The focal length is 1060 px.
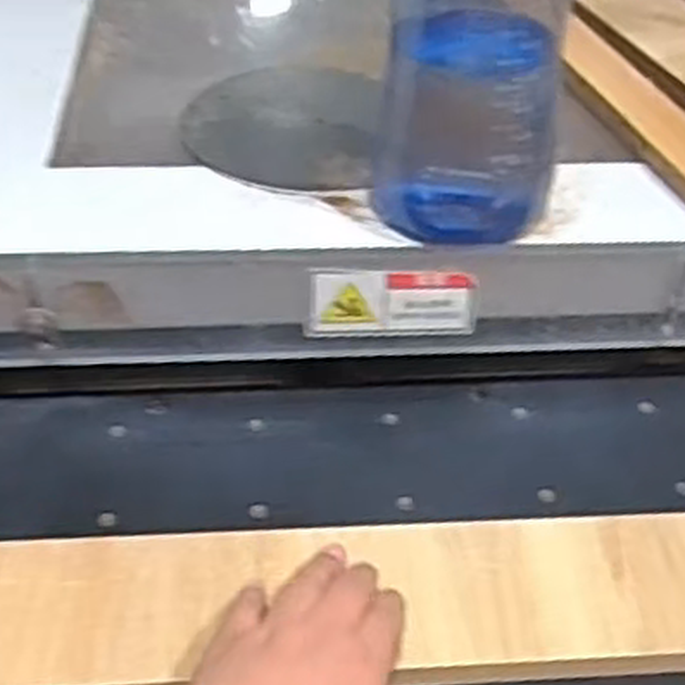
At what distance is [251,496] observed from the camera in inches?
23.51

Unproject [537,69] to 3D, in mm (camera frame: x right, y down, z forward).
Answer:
(101, -141, 546)

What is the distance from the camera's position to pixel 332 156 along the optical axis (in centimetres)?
67.9

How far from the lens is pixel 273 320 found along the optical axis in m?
0.61

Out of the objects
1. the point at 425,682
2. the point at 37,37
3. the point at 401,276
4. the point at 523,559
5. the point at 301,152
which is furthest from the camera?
the point at 37,37

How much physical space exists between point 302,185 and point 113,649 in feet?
0.96

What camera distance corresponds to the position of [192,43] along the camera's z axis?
80.4 centimetres

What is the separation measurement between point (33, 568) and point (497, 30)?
35.7 centimetres

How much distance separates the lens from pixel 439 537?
554 millimetres

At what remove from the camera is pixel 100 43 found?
2.604 feet

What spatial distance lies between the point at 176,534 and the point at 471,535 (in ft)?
0.51

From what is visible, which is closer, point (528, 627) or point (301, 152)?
point (528, 627)

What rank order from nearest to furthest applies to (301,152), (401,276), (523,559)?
1. (523,559)
2. (401,276)
3. (301,152)

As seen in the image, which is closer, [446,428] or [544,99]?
[544,99]

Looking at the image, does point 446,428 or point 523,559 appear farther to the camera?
point 446,428

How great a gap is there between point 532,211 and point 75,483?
0.30m

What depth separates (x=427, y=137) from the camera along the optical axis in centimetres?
57.9

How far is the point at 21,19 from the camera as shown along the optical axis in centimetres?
82.2

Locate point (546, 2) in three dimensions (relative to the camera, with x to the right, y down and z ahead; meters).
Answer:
(0.104, -0.173, 0.535)

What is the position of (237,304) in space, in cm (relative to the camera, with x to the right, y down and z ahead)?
(-6.0, -2.2, 61.0)

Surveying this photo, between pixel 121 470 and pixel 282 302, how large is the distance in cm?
13.1

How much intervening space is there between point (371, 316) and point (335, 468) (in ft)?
0.30

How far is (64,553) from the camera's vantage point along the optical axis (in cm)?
53.9
